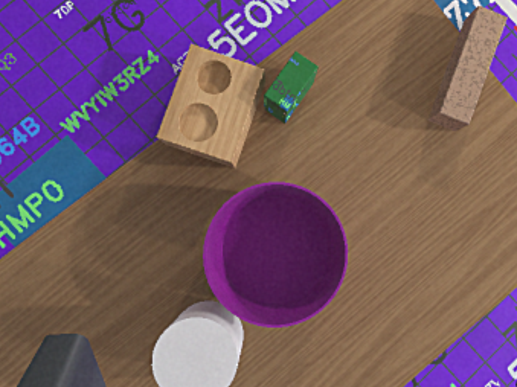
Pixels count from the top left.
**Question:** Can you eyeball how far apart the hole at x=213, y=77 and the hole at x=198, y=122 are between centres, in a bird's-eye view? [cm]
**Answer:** 4

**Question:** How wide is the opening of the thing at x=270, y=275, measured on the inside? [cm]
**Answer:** 10

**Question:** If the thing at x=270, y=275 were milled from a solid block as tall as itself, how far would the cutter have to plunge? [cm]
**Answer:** 6

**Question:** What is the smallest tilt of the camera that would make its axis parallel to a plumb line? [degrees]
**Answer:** 3

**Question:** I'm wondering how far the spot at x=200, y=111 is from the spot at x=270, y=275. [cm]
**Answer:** 14

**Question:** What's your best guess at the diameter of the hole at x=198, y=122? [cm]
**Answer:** 3

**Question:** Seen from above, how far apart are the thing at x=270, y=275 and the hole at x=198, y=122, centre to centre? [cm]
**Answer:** 12

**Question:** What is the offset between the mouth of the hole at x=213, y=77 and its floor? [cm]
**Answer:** 1

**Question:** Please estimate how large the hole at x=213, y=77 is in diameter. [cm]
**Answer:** 3

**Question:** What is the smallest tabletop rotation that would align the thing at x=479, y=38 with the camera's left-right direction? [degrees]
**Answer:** 69

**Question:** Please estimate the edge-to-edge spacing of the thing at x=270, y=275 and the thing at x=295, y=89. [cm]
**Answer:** 6

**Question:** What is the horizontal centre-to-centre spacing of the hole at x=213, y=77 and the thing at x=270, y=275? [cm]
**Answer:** 15

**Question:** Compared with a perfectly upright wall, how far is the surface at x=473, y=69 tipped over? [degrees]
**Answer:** 90

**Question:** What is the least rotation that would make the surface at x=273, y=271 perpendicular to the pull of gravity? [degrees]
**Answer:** 0

